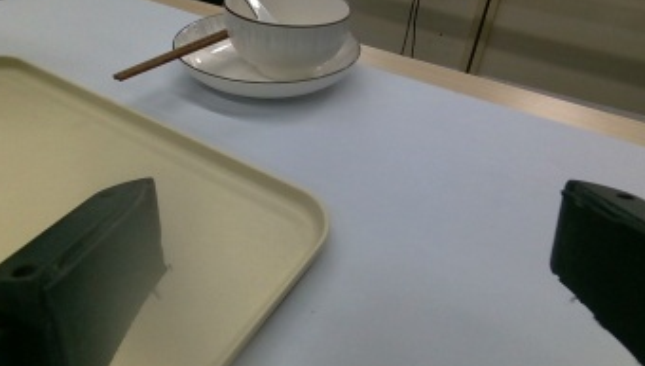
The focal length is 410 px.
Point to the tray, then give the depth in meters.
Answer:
(230, 224), 0.249 meters

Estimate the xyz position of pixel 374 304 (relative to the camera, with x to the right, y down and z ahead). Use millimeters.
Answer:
(27, 63, 219)

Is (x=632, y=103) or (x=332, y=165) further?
(x=632, y=103)

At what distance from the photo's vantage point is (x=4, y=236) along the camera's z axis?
0.757ft

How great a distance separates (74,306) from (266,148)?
0.258 meters

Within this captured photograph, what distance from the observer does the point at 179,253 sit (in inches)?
9.07

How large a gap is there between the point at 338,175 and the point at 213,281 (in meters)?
0.118

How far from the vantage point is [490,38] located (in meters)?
1.405

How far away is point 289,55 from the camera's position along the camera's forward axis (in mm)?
342

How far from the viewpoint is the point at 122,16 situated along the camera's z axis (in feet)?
1.645

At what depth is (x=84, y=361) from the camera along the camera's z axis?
0.206ft

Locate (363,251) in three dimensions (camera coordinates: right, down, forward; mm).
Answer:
(24, 40, 245)

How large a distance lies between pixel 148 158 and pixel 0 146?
10.6cm

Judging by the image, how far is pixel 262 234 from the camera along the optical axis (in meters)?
0.245

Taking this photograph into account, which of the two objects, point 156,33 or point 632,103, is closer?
point 156,33

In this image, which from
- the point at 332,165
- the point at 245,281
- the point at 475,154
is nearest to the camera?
the point at 245,281

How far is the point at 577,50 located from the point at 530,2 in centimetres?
21.6

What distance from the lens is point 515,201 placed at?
28.8 cm
